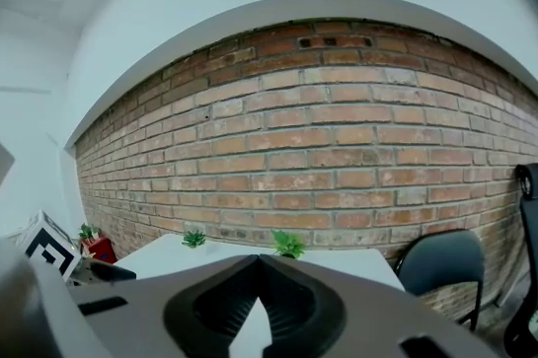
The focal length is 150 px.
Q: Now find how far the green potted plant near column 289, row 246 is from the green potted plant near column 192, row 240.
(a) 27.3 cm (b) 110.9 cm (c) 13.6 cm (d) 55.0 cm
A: (a) 27.3 cm
